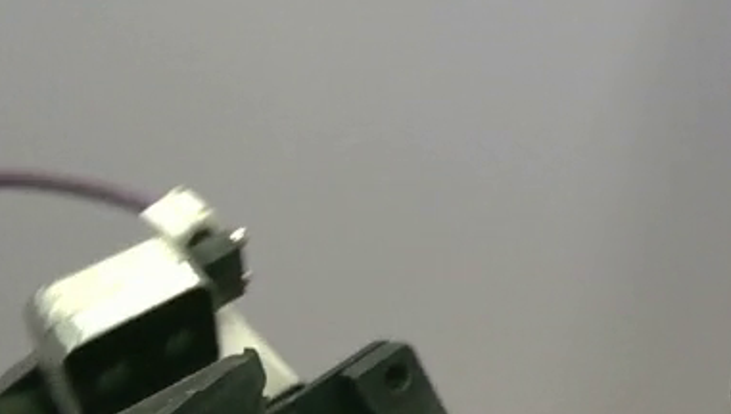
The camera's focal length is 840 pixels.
(1) is pixel [200, 246] more distant from the lens than pixel [634, 257]
Solution: nope
(2) I want to know how far pixel [369, 200] is from the camera. (Unit: inches) Number only.
Solution: 27.1
(3) Give me the range from the camera to pixel [413, 367]. (Unit: inches) Number only.
Solution: 10.6
(4) What's the depth of pixel [407, 286] in this frame (inches)? Number only.
Solution: 28.0
(5) Find the real distance, not the image one, between pixel [413, 367] and pixel [348, 60]. (Unit: inches) Number only.
Solution: 16.7
